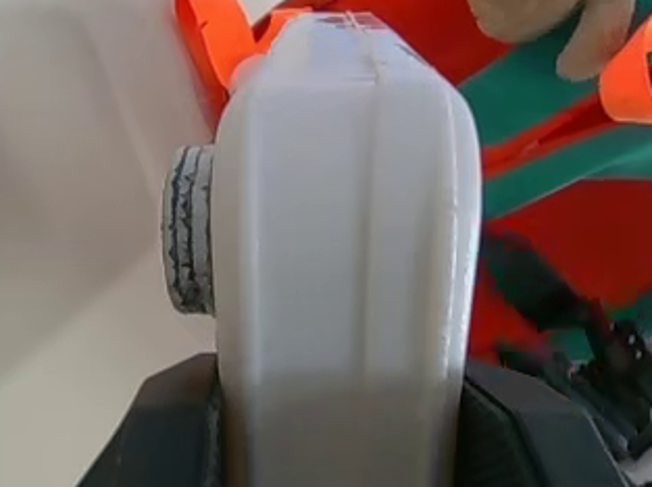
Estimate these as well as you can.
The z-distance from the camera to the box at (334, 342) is 0.083m.
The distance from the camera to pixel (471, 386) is 0.088m.
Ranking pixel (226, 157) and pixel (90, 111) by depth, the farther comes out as pixel (90, 111).
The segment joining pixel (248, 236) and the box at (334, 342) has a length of 0.014m.
